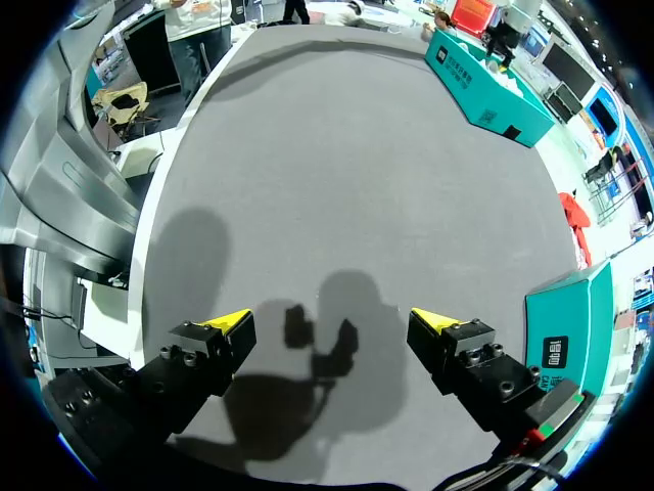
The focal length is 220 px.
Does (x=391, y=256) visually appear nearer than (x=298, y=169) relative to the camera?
Yes

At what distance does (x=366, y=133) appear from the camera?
33.4cm

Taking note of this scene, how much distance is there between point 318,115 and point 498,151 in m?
0.419

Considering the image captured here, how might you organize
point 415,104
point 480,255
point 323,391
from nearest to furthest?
point 323,391 → point 480,255 → point 415,104

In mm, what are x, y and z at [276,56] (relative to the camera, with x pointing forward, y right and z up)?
(432, -145, 493)

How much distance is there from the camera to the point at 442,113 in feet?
1.268

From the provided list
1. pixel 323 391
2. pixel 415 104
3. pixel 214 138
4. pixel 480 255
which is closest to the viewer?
pixel 323 391

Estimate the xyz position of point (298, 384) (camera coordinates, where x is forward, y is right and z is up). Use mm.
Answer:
(205, -35, -170)

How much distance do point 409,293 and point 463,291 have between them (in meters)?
0.089

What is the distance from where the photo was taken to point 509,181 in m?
0.338

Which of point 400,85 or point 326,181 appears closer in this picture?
point 326,181

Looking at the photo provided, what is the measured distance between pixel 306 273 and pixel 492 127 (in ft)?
1.816

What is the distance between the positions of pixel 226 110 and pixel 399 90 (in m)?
0.379

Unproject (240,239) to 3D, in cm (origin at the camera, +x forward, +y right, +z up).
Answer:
(25.9, -11.2, -0.5)

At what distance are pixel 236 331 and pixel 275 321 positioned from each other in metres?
0.152

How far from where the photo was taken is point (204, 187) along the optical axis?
0.922 feet

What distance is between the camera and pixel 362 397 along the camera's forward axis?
0.203 metres

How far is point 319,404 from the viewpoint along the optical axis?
0.197 metres

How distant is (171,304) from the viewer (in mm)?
221

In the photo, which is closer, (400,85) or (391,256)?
(391,256)

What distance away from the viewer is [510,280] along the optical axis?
10.38 inches

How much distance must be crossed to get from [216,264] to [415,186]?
300 millimetres

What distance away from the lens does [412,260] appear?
0.265m
